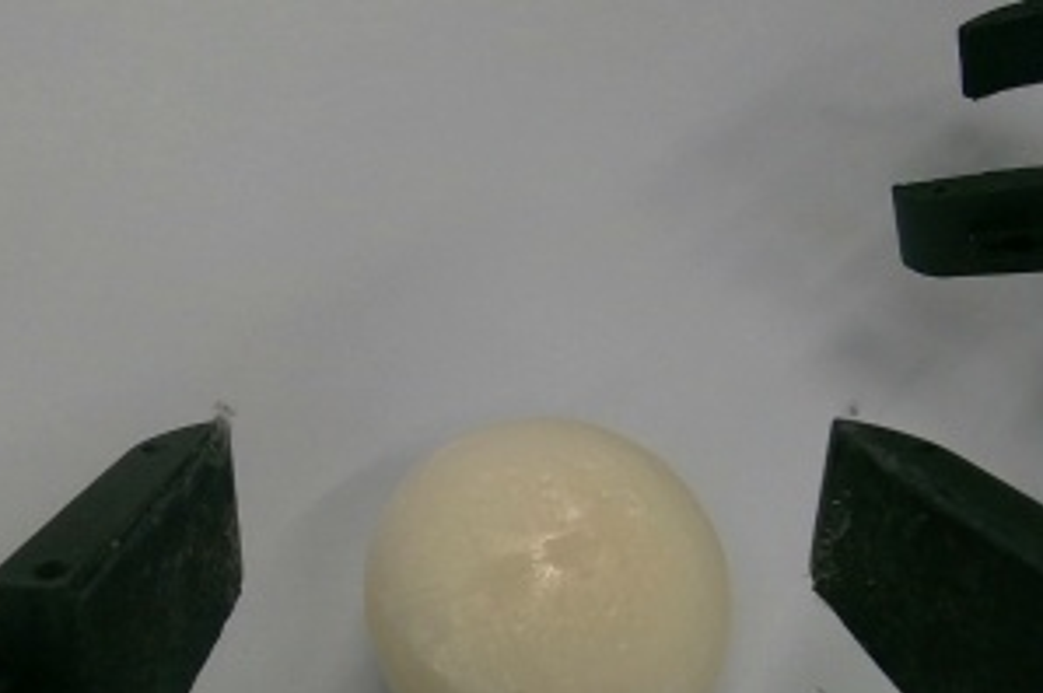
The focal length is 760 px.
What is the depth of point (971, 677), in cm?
7.3
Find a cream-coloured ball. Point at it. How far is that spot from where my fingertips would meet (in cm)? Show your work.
Where the fingertips would meet: pixel (513, 470), depth ≈ 11.4 cm
Cream-coloured ball: pixel (547, 600), depth ≈ 12.6 cm
Ahead = object depth - fingertip depth = 12.6 - 11.4 = 1.2 cm
Right of the fingertips ≈ 0.7 cm
Down from the fingertips ≈ 2.2 cm
Total distance = √(ahead² + right² + down²) = √(1.2² + 0.7² + 2.2²) = 2.6 cm
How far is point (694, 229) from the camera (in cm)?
23.3
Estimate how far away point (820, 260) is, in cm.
22.8
